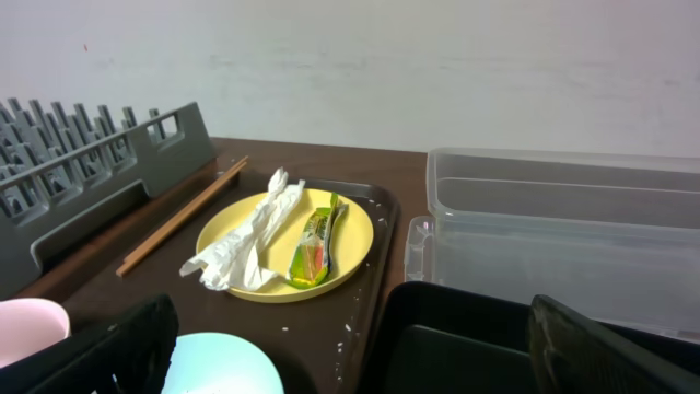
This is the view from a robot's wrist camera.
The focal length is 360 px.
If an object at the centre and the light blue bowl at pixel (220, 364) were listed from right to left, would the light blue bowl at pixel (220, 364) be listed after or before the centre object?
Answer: after
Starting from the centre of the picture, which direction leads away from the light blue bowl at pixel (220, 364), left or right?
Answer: right
